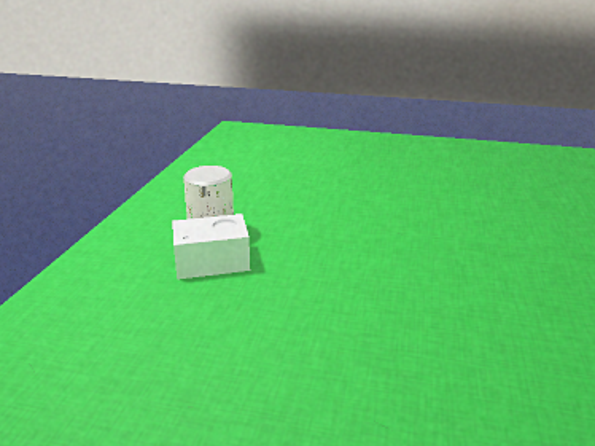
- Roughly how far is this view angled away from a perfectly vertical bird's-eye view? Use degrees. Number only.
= 62
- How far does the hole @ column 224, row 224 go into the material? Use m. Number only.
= 0.006
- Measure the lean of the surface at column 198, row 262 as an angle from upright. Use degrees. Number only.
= 0
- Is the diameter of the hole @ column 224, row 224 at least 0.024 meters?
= yes
